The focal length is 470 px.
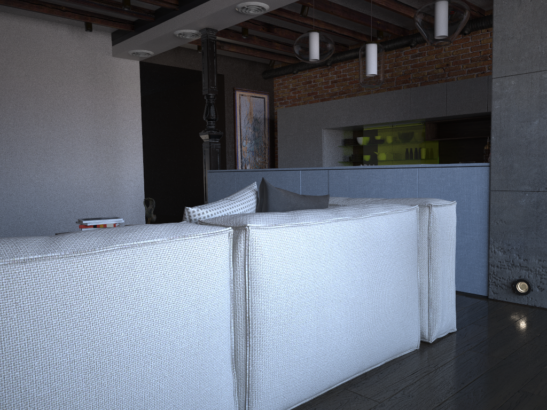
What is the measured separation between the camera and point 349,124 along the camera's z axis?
6467 millimetres

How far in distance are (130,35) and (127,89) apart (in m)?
0.82

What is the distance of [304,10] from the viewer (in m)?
5.19

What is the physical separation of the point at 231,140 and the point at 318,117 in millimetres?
1707

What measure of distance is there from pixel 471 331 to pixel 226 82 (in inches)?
248

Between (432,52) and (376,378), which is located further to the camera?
(432,52)

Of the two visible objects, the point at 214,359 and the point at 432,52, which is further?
the point at 432,52

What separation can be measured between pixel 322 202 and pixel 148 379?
1.21 metres

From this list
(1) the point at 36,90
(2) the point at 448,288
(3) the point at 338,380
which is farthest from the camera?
(1) the point at 36,90

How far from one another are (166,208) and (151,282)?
8343 millimetres

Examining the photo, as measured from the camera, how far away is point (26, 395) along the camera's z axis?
0.97 m

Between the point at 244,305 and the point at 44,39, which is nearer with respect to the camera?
the point at 244,305

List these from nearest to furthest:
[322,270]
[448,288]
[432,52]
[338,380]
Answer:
1. [322,270]
2. [338,380]
3. [448,288]
4. [432,52]

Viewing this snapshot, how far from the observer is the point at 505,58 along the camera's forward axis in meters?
2.77

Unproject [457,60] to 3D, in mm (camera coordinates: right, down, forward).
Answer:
(2348, -1890, 6044)

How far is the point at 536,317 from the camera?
2557mm

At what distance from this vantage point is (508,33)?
2745 millimetres

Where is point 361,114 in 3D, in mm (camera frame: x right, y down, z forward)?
(1178, -1247, 6310)

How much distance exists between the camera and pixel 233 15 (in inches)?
191

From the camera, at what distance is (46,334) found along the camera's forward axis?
1.01 meters

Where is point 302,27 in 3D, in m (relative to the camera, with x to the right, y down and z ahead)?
(0.39, -2.41, 6.32)

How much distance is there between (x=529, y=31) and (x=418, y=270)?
1589 mm

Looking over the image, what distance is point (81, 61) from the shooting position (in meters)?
6.17
